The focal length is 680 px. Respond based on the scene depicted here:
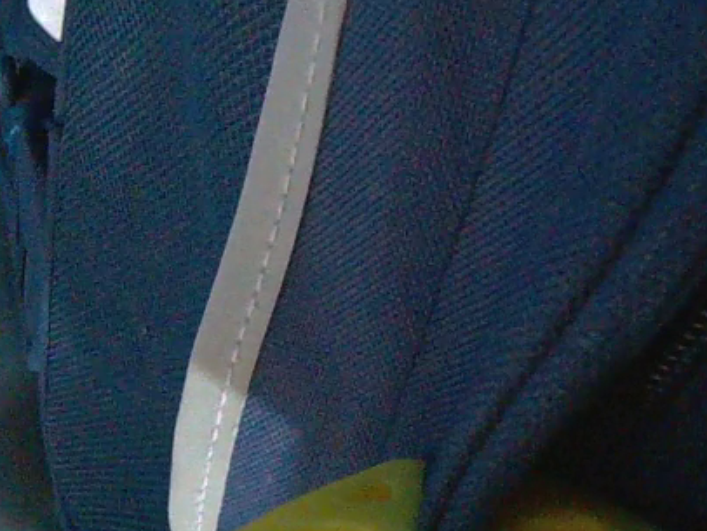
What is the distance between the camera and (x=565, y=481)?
74 mm

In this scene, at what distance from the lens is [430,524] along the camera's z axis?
7.0cm

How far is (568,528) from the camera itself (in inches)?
2.72

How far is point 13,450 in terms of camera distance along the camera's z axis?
65.3cm

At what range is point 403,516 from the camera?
0.243 ft

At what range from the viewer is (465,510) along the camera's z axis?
7.1 cm

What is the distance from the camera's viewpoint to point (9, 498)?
2.144 ft

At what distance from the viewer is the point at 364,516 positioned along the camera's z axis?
0.244ft
